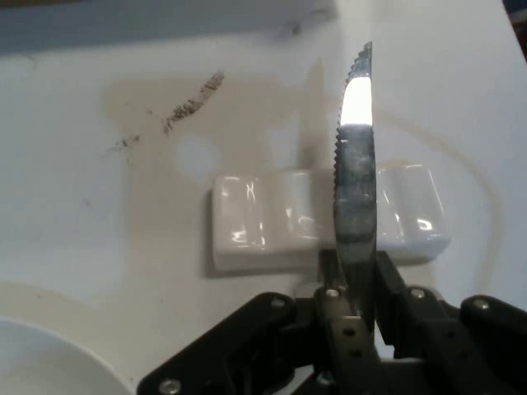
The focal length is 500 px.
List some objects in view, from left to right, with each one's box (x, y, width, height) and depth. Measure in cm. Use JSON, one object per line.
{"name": "white bowl", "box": [0, 318, 133, 77], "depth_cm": 18.9}
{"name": "white ceramic holder", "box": [212, 162, 238, 109], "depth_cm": 21.9}

